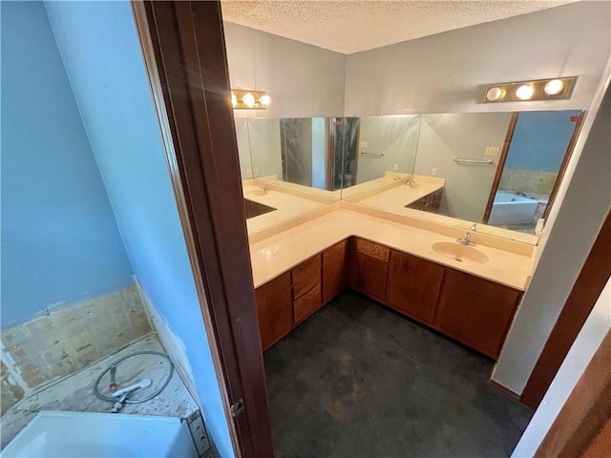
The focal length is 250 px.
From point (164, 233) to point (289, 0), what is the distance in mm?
1496

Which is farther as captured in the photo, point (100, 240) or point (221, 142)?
point (100, 240)

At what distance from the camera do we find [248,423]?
2.71 feet

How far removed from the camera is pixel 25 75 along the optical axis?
0.89 m

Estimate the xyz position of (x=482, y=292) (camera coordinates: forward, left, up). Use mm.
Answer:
(1763, -1237, -443)

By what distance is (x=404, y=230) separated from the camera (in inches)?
96.3

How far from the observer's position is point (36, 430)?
0.99 meters

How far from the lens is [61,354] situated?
118 cm

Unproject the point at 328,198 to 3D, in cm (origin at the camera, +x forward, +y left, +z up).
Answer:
(282, -26, 34)

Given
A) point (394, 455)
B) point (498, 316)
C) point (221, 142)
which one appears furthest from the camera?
point (498, 316)

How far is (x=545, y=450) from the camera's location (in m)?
0.67

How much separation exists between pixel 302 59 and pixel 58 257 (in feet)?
7.21

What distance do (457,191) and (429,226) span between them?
0.40 metres

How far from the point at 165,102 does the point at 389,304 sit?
2399 mm

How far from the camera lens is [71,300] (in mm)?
1165

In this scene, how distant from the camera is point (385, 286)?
2332 millimetres

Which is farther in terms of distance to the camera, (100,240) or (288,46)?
(288,46)

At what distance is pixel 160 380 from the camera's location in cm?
119

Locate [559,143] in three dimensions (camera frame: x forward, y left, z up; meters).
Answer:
(1.70, -1.71, 0.58)

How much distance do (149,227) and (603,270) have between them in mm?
1917

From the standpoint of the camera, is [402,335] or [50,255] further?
[402,335]

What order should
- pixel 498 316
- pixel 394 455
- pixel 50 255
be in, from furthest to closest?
pixel 498 316 → pixel 394 455 → pixel 50 255

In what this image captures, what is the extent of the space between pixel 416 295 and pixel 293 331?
1.11m
